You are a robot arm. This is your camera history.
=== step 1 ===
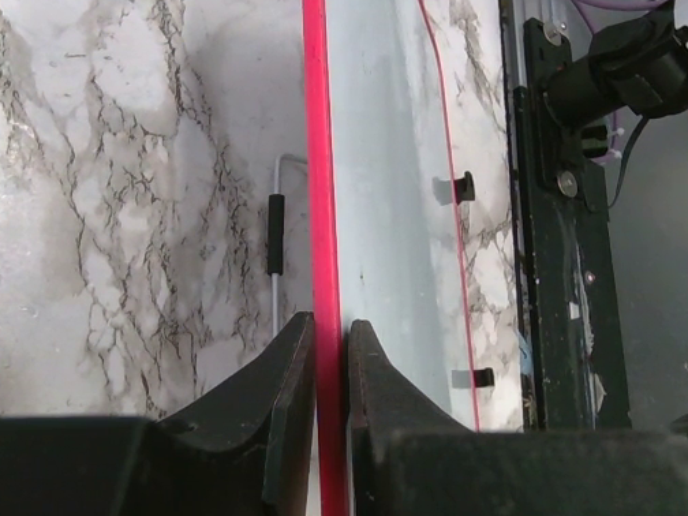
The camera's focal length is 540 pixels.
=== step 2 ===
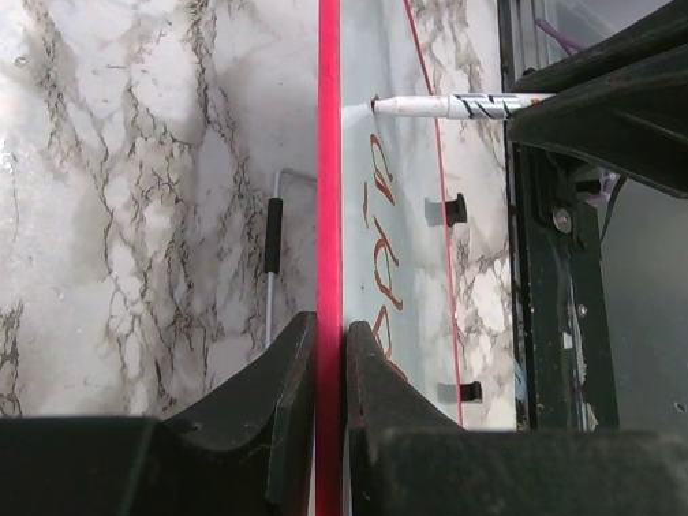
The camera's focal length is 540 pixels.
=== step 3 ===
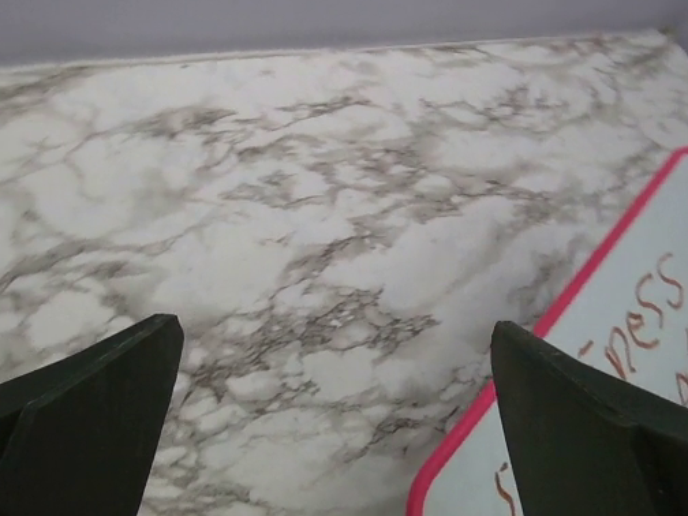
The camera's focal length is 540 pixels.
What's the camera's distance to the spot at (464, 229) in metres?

0.518 meters

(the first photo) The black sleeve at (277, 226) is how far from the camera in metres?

0.347 meters

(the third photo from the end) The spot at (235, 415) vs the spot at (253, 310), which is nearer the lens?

the spot at (235, 415)

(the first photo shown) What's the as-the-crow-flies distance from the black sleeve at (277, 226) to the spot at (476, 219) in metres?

0.196 meters

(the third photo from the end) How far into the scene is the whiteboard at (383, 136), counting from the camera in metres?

0.214 meters

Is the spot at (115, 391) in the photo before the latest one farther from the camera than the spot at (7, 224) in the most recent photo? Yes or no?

no

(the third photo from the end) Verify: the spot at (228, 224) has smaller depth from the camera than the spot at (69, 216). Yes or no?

no

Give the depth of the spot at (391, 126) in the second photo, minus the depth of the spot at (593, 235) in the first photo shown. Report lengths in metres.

-0.304 meters

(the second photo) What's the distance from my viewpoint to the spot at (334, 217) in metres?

0.148 meters

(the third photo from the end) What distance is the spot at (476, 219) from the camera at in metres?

0.462 meters

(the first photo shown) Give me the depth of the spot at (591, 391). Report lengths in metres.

0.488 meters

